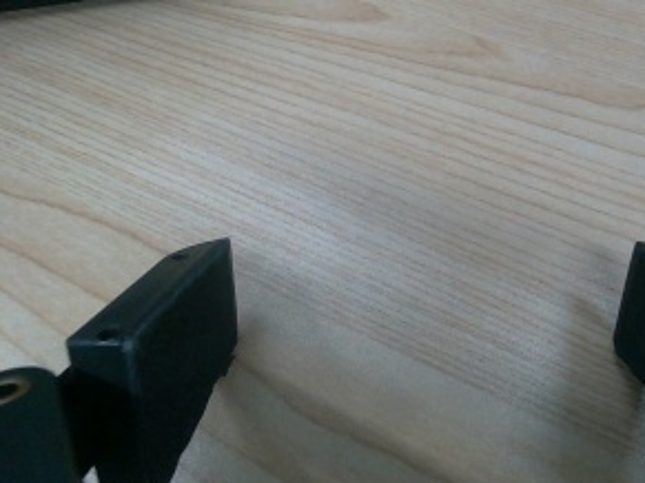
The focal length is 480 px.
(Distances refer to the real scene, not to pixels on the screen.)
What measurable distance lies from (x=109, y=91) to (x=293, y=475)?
115mm

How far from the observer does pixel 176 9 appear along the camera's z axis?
0.522 feet

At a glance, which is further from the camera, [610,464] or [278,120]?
[278,120]

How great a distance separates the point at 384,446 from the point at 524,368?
0.032 metres

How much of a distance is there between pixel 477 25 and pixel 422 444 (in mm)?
121

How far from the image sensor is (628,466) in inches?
3.25

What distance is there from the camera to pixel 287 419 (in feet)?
0.311

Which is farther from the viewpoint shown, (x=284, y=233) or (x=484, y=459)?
(x=284, y=233)

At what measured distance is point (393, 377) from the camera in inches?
3.78

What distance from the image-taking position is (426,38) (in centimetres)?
14.3

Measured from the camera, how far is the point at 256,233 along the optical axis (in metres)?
0.116

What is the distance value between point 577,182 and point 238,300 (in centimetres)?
8.6

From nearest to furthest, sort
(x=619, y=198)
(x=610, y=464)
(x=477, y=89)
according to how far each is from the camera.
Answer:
(x=610, y=464)
(x=619, y=198)
(x=477, y=89)

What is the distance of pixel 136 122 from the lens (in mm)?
137

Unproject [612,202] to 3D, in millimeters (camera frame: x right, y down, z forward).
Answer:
(70, -9, 109)

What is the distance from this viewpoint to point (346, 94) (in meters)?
0.134

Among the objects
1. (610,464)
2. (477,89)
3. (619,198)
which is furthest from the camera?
(477,89)

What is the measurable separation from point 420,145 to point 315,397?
6.8cm

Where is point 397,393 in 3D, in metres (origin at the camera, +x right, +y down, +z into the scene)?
(0.015, 0.030, 0.095)

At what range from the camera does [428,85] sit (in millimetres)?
133

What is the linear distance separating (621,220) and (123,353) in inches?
4.22

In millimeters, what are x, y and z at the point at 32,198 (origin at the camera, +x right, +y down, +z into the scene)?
(-71, -11, 128)

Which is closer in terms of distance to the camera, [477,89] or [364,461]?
[364,461]
